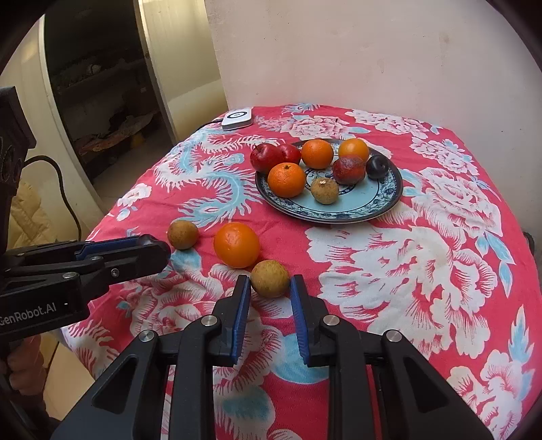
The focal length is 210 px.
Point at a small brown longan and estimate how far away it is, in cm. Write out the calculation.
Location: (270, 278)
Opposite edges: (270, 260), (270, 298)
Span in pixels = 298 - 260 = 38 px
True span ≈ 2.3 cm
Distance from the camera = focal length · true span / span in pixels = 210 · 2.3 / 38 = 12.7 cm
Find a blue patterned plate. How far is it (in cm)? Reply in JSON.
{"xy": [373, 203], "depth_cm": 17.0}
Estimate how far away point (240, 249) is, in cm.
13.5
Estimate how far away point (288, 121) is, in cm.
35.4
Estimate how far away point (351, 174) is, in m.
0.175
